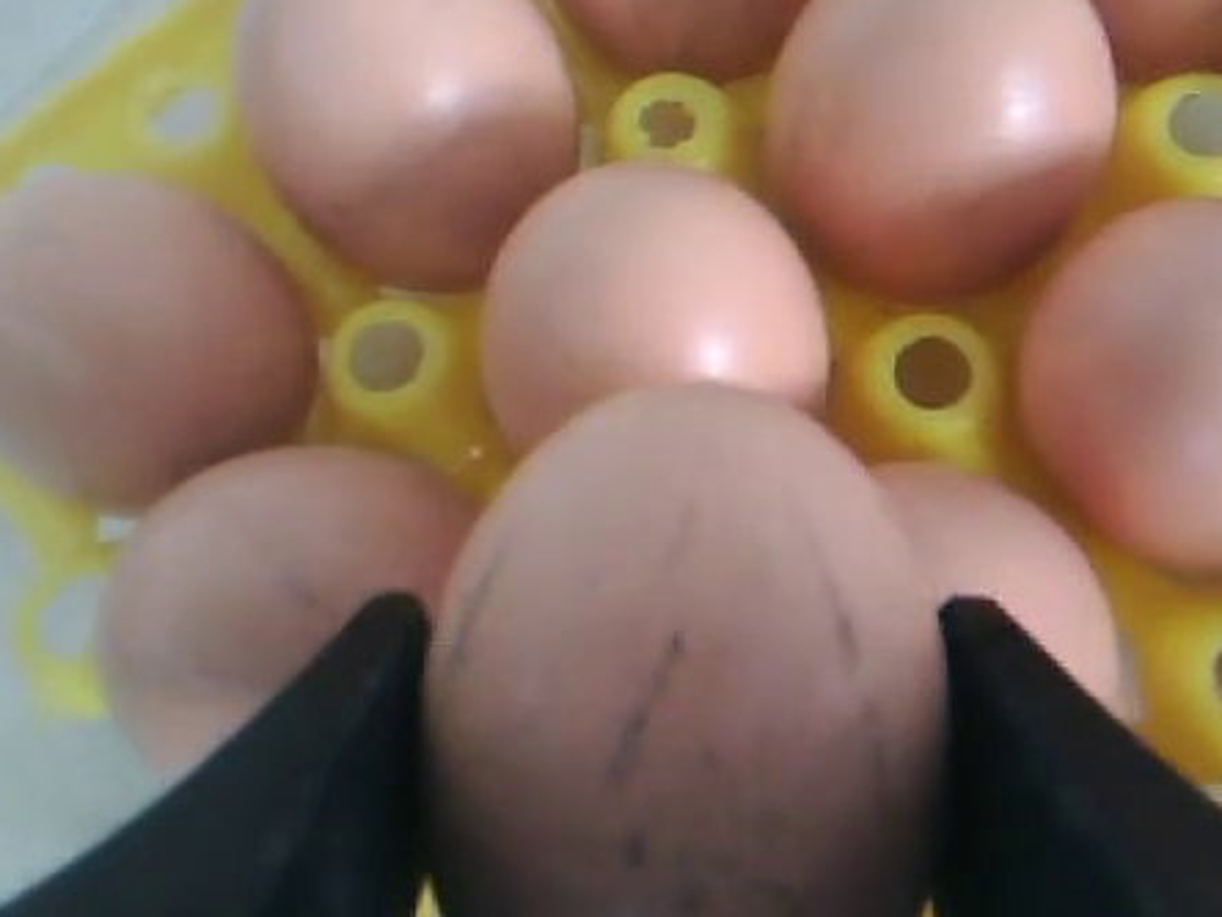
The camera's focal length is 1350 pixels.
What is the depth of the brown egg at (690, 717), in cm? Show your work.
Actual size ≈ 3.8 cm
Opposite edges: (427, 717), (942, 717)
Size in the image = 942 - 427 = 515 px
Distance = focal length · actual size / size in the image = 1350 · 3.8 / 515 = 10.0 cm
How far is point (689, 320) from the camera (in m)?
0.147
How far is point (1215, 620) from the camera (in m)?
0.151
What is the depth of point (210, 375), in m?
0.165
